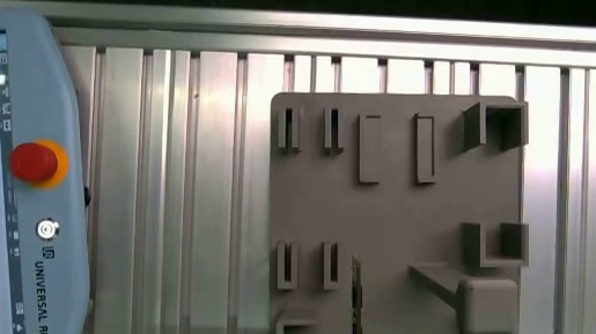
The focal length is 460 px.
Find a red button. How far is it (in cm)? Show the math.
Location: (32, 158)
Endpoints: (34, 143), (34, 183)
Apparent size = 183 − 143 = 40 px
True size ≈ 2.8 cm
Distance from the camera = focal length × true size / apparent size = 460 × 2.8 / 40 = 32.2 cm
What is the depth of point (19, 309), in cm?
34.2
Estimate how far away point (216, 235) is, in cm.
37.8
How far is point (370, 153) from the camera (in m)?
0.37
